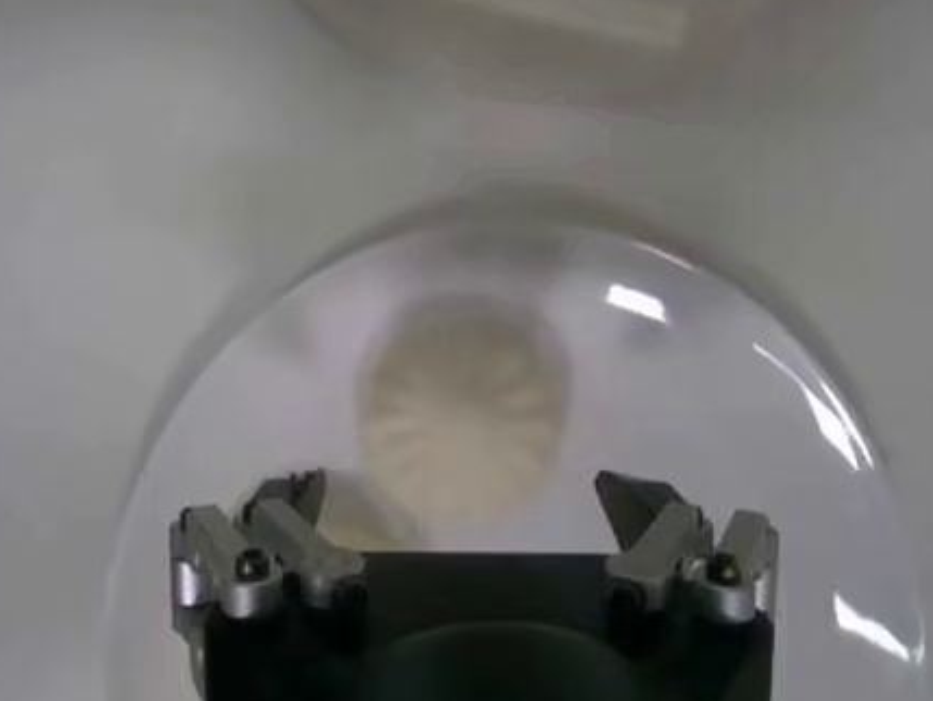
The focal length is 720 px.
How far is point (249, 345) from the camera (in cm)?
27.7
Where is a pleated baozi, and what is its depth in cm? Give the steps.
Pixel: (464, 412)
Opposite edges: (461, 297), (461, 527)
Size in the image = 527 - 297 = 230 px
Physical size ~ 9.3 cm
Depth = focal length * physical size / size in the image = 720 * 9.3 / 230 = 29.1 cm
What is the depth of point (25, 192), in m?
0.302
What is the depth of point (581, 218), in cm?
31.8
